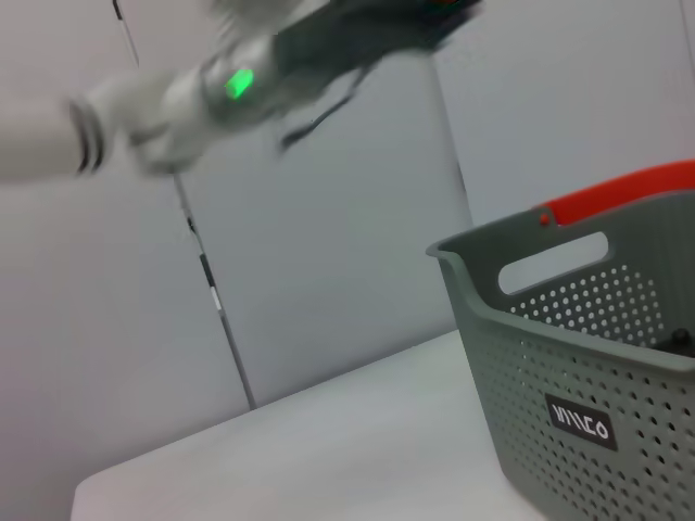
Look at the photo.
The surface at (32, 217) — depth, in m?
0.780 m, roughly.
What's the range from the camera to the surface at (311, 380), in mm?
Around 904 mm.
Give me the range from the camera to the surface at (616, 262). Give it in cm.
That's 57.7 cm.
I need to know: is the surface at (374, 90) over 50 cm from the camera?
yes
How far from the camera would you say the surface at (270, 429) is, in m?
I'd say 0.783 m.
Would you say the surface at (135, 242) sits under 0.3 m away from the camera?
no
